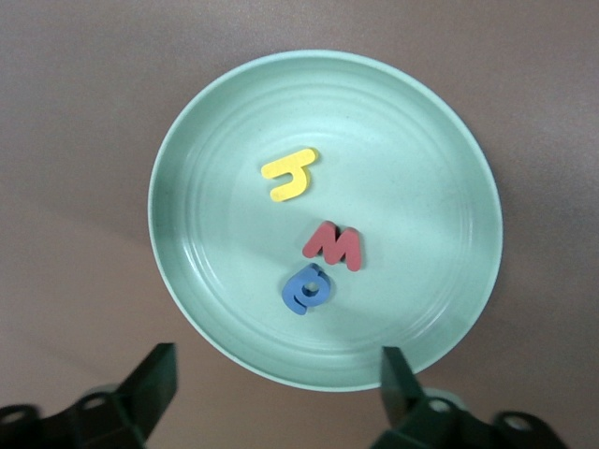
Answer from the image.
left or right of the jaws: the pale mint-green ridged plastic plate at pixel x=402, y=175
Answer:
right
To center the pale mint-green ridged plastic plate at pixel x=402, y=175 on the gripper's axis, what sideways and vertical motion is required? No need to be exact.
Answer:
right: 7 cm, up: 9 cm
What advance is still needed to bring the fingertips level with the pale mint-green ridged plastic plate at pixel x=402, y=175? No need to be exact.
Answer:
roughly 5 cm
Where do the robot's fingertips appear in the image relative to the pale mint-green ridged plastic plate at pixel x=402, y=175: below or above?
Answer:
below
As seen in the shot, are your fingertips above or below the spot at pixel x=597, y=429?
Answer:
above
